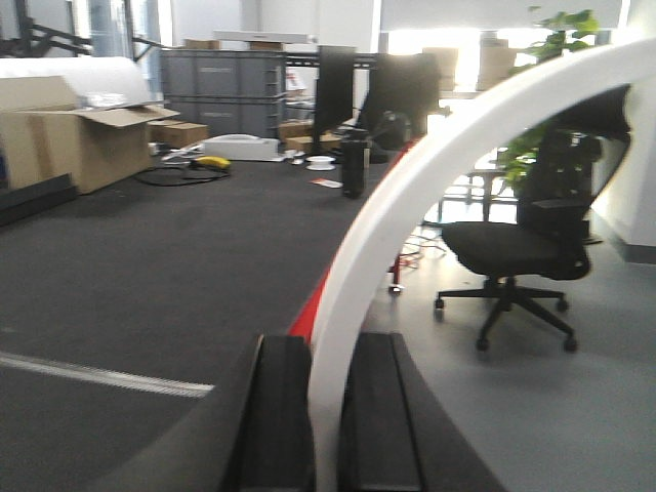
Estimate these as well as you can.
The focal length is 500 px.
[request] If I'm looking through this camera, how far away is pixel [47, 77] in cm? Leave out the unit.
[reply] 172
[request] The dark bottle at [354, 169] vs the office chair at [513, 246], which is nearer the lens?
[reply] dark bottle
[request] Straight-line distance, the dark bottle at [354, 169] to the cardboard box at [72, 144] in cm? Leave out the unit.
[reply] 82
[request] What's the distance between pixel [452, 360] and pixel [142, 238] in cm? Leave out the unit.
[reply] 131
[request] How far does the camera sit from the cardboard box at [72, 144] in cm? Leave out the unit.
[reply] 147
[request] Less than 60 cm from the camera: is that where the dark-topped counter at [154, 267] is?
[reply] Nope
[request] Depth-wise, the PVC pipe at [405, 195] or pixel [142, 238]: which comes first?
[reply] PVC pipe at [405, 195]
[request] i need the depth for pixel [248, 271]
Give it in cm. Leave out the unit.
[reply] 105
